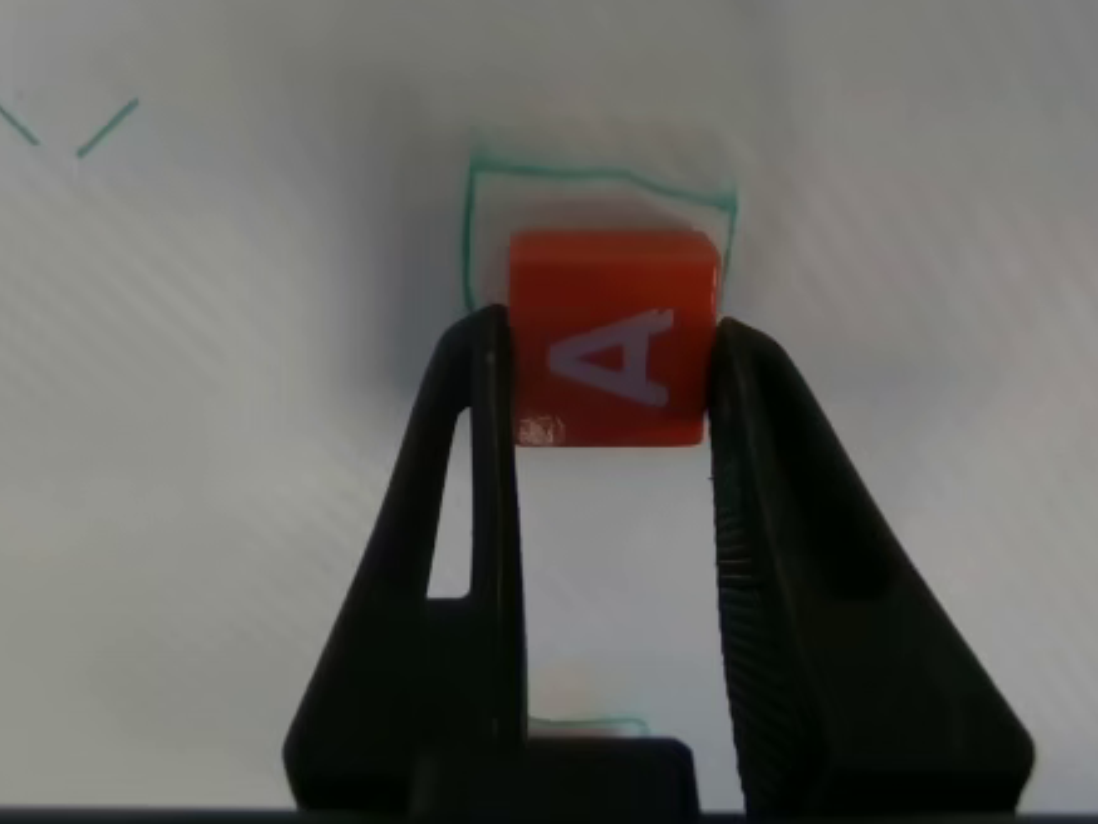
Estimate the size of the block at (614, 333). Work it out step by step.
Actual span ≈ 3.1 cm
Edge pixels: (614, 232), (614, 445)
Span in pixels = 445 - 232 = 213 px
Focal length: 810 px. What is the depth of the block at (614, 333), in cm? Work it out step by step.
Depth = focal length · actual span / span in pixels = 810 · 3.1 / 213 = 11.8 cm
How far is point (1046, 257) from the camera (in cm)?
12.6
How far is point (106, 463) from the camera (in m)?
0.140
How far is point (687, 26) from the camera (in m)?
0.111
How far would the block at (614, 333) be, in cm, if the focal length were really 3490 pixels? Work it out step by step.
Depth = focal length · actual span / span in pixels = 3490 · 3.1 / 213 = 50.8 cm
